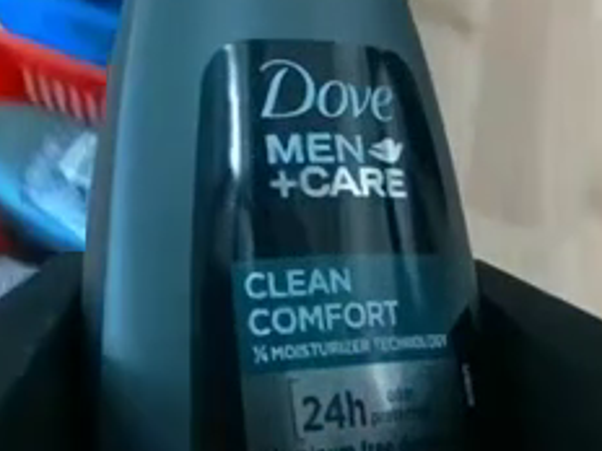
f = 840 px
The point at [517, 200] vs the point at [6, 449]: is the first one nearer the camera? Answer: no
How far is it from the point at [6, 449] over to the point at [351, 133]? [cm] Answer: 4.4cm
Need depth of the point at [351, 133] from the camera. [cm] Answer: 8.6cm
Give me the range from the camera to the point at [123, 172]. [cm] Answer: 8.6cm
Work out how far the point at [317, 439] is from the camera's viewpoint. [cm] Answer: 7.7cm
